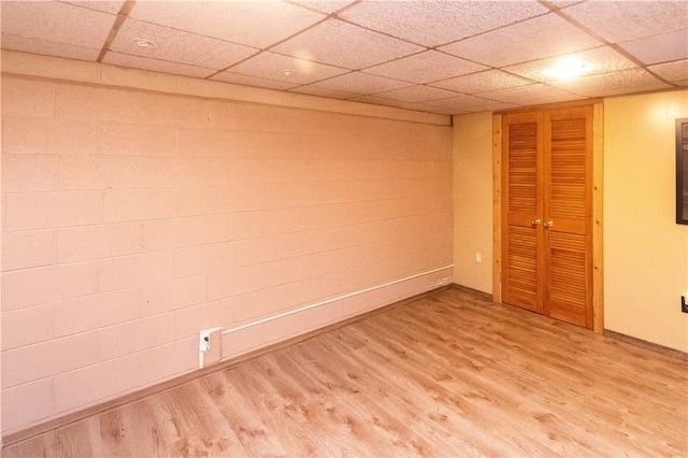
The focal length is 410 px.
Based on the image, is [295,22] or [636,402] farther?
[636,402]

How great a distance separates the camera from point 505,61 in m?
2.65

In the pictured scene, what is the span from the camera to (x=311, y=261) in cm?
395

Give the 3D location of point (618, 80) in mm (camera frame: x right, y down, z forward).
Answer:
(2091, -1133, 3125)

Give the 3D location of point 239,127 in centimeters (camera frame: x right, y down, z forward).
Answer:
(-85, -83, 335)

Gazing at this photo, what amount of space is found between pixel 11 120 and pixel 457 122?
14.7 ft

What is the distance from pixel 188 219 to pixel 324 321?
1.73 metres

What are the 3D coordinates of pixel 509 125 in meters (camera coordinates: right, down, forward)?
(1.87, -1.17, 4.64)

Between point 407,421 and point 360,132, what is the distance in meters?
2.79

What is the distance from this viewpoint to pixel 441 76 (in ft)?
10.1

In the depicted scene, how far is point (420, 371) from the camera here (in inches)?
132

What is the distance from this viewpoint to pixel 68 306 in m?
2.64

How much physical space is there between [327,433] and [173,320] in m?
1.42

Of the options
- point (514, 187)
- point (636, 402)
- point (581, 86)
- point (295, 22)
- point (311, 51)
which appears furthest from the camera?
point (514, 187)

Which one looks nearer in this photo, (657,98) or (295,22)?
(295,22)

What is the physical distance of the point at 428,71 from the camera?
9.52 ft

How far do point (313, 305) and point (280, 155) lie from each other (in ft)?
4.84

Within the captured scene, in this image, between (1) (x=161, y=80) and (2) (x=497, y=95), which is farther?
(2) (x=497, y=95)

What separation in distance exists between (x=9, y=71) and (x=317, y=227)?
2.49m

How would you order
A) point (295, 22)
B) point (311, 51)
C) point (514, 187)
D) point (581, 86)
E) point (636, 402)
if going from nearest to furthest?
point (295, 22), point (311, 51), point (636, 402), point (581, 86), point (514, 187)

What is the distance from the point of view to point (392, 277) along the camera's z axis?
480 cm

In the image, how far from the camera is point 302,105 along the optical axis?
3.73 m

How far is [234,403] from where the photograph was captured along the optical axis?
289 cm
